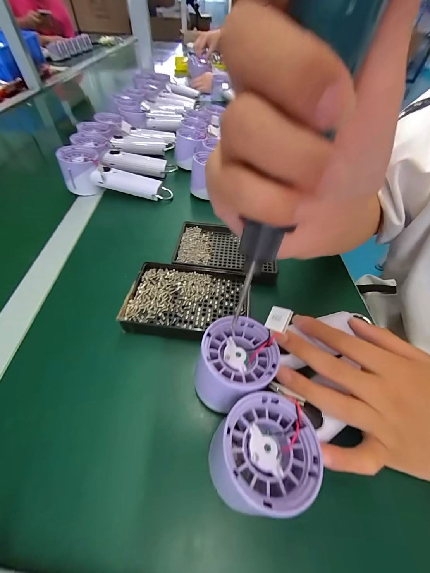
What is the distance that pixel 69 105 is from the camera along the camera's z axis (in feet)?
5.698

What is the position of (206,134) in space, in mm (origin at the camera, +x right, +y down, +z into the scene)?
(-17, -315, 486)

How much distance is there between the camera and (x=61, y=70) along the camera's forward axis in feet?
3.507

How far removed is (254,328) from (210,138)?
0.439 meters

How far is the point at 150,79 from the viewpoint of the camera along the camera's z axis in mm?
751

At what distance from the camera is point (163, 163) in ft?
1.543

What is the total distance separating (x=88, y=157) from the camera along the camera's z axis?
41.8 cm

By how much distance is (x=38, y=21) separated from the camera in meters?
1.366

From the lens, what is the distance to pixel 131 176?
0.421m

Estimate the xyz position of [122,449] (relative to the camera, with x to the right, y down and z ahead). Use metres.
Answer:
(-0.111, 0.195, 0.280)

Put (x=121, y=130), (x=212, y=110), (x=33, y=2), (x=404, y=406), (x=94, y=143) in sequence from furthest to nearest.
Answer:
1. (x=33, y=2)
2. (x=212, y=110)
3. (x=121, y=130)
4. (x=94, y=143)
5. (x=404, y=406)

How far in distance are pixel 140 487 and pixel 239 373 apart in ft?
0.601

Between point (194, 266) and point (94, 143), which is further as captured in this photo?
point (94, 143)

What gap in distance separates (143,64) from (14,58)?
59.98 inches

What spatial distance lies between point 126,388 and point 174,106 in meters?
0.792

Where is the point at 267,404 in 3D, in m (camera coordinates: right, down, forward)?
(0.038, 0.086, 0.171)

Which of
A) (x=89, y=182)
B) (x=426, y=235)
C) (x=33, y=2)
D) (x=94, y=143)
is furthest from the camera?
(x=33, y=2)

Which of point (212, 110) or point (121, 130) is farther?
point (212, 110)

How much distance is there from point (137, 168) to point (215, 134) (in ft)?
0.650

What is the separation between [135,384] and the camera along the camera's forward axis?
1.189ft

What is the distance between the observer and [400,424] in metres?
0.172

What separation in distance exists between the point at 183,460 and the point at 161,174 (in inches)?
19.08

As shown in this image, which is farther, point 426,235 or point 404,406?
point 426,235
